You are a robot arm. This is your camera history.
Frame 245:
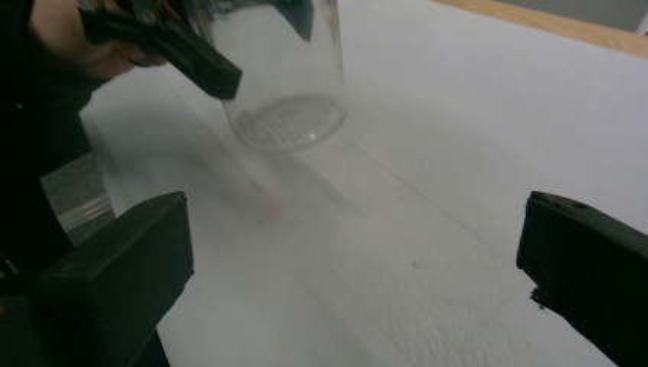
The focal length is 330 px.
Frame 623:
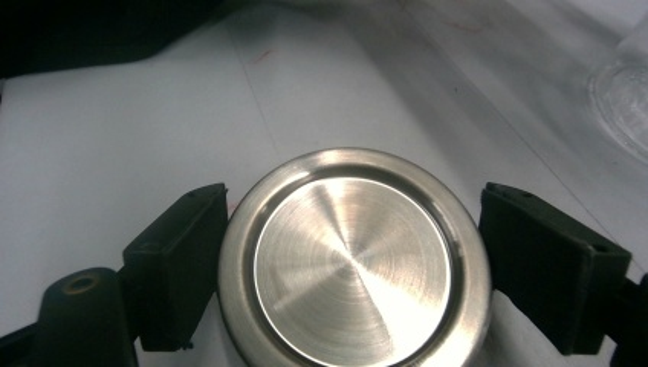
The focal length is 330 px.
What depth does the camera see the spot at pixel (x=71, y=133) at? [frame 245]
Roughly 35.0 centimetres.
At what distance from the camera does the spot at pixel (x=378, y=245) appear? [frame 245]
Roughly 22.9 centimetres.
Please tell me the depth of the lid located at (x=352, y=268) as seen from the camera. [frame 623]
Roughly 7.6 centimetres.
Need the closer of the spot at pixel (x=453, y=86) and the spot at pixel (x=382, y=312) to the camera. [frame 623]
The spot at pixel (x=382, y=312).
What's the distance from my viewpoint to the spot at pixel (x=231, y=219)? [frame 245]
Roughly 26.1 centimetres.
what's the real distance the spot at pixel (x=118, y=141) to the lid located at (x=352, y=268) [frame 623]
Roughly 11.3 centimetres.
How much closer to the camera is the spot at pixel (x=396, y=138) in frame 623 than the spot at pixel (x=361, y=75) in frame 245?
25.1 centimetres.
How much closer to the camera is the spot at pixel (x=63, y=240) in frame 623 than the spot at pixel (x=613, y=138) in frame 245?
15.7 centimetres.
